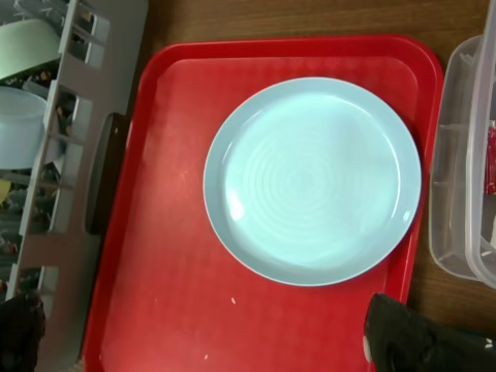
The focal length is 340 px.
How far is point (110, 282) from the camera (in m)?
0.386
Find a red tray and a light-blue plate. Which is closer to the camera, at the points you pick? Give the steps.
Red tray: pixel (190, 314), depth: about 34.1 cm
Light-blue plate: pixel (312, 176), depth: about 30.7 cm
Compare the depths: 30.7 < 34.1
Answer: light-blue plate
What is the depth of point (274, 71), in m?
0.339
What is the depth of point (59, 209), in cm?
35.4
